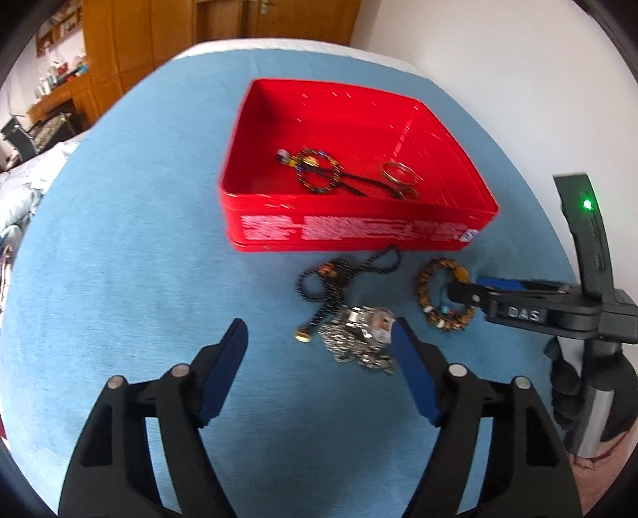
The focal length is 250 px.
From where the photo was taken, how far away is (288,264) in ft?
0.659

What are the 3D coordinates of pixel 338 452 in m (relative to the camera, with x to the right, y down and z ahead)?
(0.014, 0.132, 0.133)

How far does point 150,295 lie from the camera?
0.544 ft

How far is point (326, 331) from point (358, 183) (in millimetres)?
169

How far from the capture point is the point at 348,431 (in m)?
0.142

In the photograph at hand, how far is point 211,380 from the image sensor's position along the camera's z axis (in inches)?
2.71

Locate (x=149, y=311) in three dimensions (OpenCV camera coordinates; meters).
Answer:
(-0.135, 0.040, 0.159)

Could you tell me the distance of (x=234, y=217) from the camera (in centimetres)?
16.2

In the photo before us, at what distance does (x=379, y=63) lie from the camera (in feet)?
2.181

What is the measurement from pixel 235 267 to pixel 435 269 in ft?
0.599

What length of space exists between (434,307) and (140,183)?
0.337 m

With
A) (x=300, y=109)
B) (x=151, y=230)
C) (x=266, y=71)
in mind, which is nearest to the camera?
(x=151, y=230)

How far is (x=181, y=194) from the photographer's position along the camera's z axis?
0.721 ft

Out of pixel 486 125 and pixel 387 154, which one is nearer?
pixel 387 154

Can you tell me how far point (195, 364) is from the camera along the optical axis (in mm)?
73

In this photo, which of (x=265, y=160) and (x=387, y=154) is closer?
(x=265, y=160)

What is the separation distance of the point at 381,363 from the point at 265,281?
0.110 m

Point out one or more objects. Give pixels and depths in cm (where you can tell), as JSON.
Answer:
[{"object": "plain white wall", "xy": [498, 59]}, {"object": "blue cloth", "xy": [119, 238], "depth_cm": 18.3}, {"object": "wooden door", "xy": [275, 17]}]
